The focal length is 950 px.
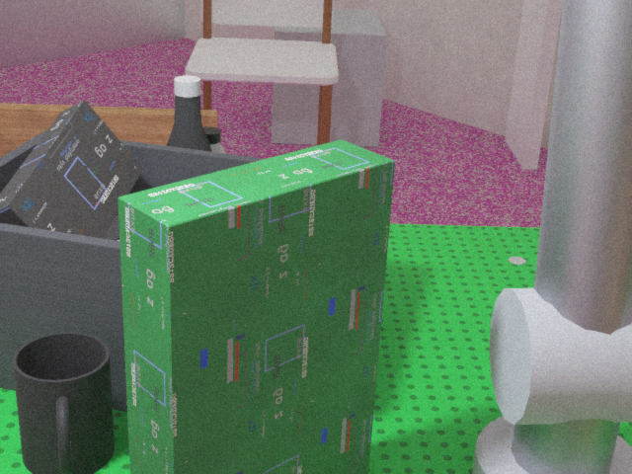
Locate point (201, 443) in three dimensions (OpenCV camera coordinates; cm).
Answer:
(-7.7, 14.0, 64.4)

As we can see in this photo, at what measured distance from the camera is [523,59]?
344.3 cm

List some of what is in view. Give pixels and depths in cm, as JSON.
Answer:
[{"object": "mug", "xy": [64, 403], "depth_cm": 75.6}]

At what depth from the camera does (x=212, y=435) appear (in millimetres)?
649

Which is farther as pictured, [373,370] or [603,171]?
[373,370]

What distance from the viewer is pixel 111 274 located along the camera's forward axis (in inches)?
32.89

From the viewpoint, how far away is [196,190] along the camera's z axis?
0.61 m

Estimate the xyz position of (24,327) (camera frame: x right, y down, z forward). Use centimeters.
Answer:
(-27.0, 8.4, 88.3)

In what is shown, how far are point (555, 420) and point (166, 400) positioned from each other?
0.31 m

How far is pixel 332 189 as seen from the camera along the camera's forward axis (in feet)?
2.12

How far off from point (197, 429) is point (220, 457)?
0.04 metres

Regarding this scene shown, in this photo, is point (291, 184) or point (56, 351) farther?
point (56, 351)

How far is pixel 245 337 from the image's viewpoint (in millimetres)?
637

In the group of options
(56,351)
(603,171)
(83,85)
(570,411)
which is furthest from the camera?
(83,85)

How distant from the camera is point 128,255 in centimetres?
60.5

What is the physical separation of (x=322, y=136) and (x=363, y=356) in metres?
2.09

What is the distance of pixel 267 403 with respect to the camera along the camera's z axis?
0.68m

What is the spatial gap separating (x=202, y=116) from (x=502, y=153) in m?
1.20
